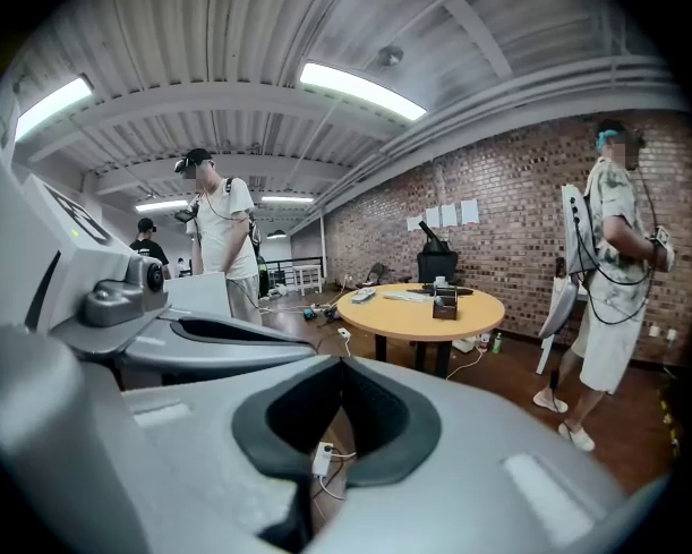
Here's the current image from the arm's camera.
delta depth point (425, 190) vs point (394, 352)? Answer in metres. No need to be exact.
0.6 m.
delta depth point (332, 260) vs point (440, 145)? Answer in metres. No need to be exact.
3.4 m.
delta depth point (357, 248) vs point (377, 164)? Answer in metres. No need to be exact.
1.4 m.
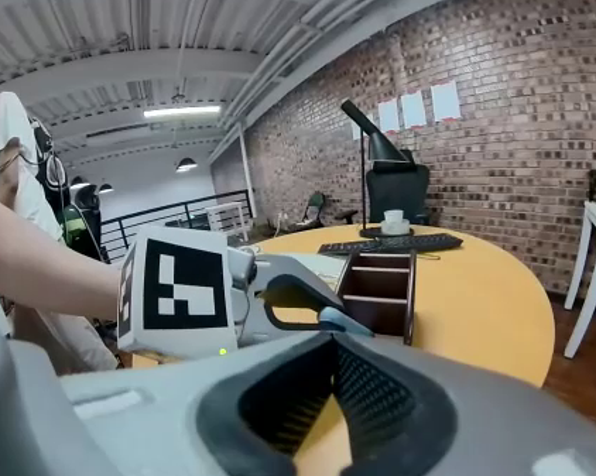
delta depth point (324, 78) vs point (370, 150)? Answer in metres. No need to be exact.
1.5 m.
delta depth point (326, 218) vs point (408, 147)? Answer in metres. No need to be exact.
1.3 m.
